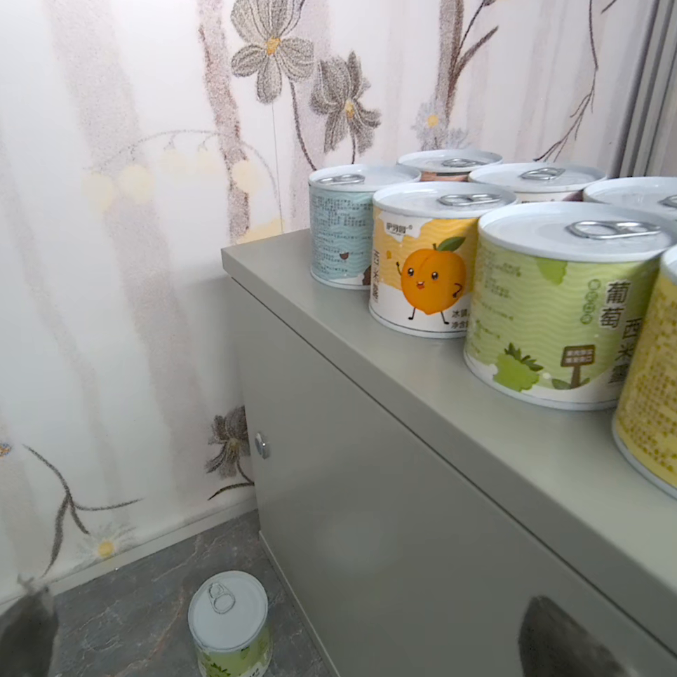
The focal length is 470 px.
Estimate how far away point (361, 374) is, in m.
0.25
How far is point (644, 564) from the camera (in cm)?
13.3
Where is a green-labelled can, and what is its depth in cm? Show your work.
Location: (228, 631)
Edge pixels: (191, 634), (269, 629)
Apparent span = √((269 - 191)² + (634 - 629)²) = 78 px
Physical span ≈ 7.1 cm
Depth = focal length × physical span / apparent span = 470 × 7.1 / 78 = 42.8 cm
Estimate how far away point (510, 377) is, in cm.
20.2
